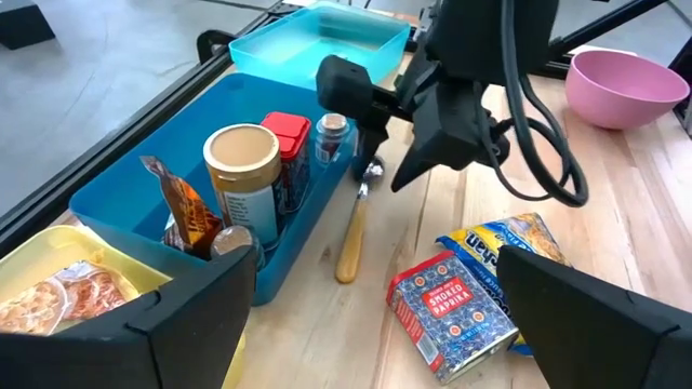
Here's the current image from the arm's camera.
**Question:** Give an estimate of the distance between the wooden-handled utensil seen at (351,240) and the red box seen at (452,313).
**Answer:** 125 mm

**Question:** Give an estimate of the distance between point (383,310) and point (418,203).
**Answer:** 138 mm

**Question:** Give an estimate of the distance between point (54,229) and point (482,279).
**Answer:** 352 mm

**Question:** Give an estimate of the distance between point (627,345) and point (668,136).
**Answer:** 636 mm

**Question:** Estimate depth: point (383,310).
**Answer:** 309 mm

